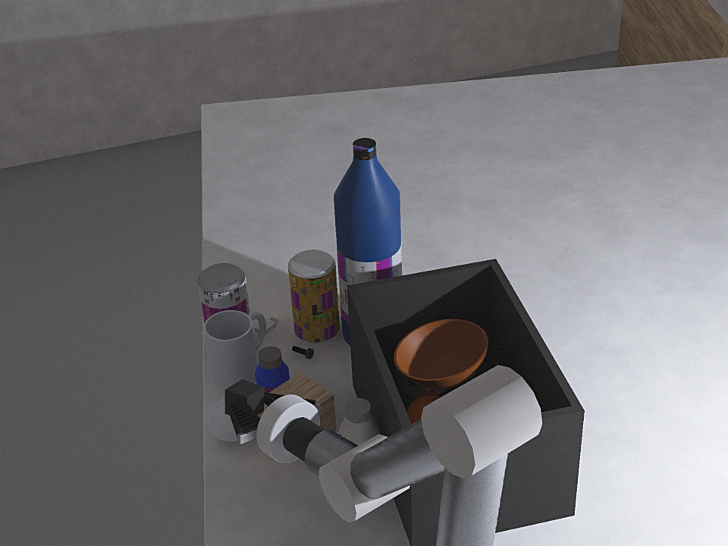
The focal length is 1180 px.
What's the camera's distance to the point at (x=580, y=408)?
4.3 feet

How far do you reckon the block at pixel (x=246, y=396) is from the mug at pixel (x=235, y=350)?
0.6 feet

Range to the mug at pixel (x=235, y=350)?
5.1 feet

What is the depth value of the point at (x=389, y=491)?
3.9 feet

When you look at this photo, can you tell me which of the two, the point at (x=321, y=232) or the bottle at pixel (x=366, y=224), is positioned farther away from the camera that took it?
the point at (x=321, y=232)

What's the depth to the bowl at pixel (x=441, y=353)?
4.9 feet

